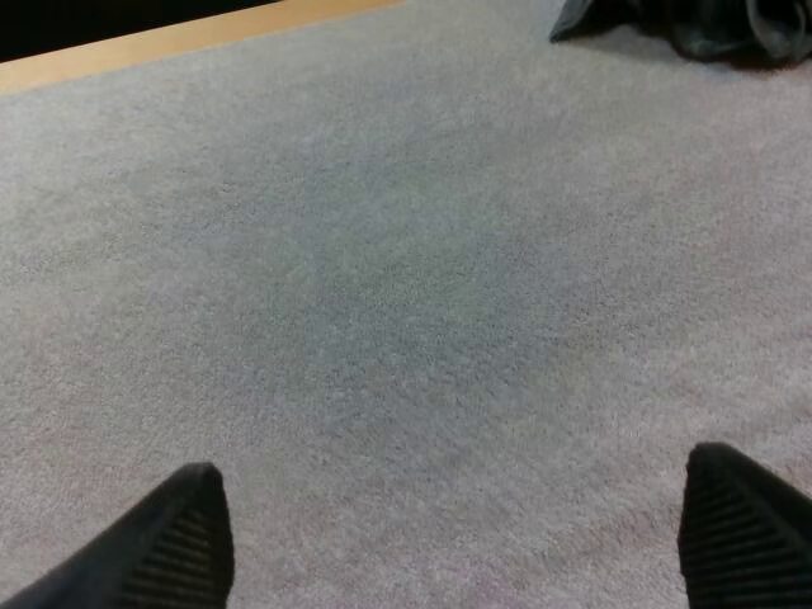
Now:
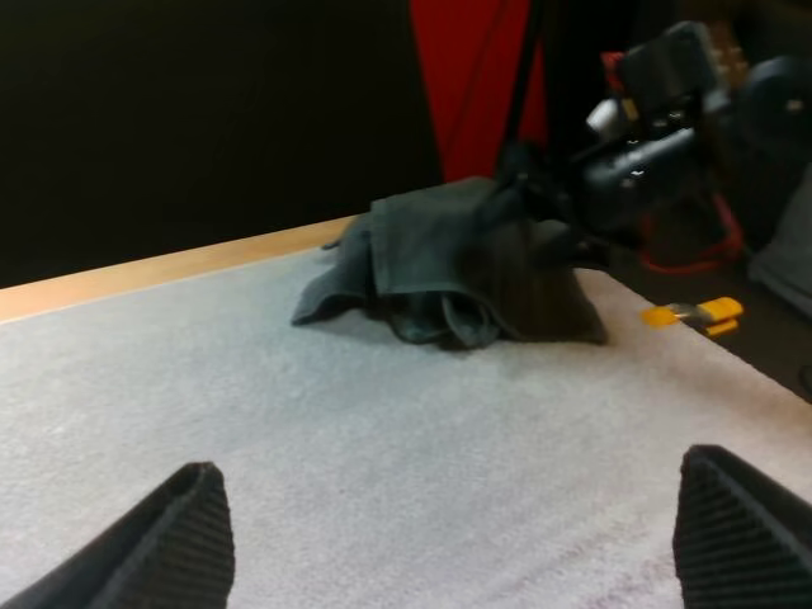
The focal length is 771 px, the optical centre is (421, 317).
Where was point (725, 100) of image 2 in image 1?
out of view
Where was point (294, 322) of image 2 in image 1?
[553, 38]
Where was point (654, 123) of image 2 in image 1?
out of view
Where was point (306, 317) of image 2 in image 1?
[567, 30]
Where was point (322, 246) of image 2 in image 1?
out of view
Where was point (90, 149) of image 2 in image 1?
out of view
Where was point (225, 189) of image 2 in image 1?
out of view
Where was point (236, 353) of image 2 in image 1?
[487, 70]
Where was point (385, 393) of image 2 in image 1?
[662, 114]
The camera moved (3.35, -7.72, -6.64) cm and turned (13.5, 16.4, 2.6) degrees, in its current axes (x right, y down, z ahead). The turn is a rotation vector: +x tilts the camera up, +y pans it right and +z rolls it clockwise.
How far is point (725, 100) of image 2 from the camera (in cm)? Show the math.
Match in image 1: out of view, so can't triangulate
Estimated depth ≈ 50.4 cm
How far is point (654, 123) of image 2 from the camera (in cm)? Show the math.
Match in image 1: out of view, so can't triangulate
Estimated depth ≈ 53.4 cm
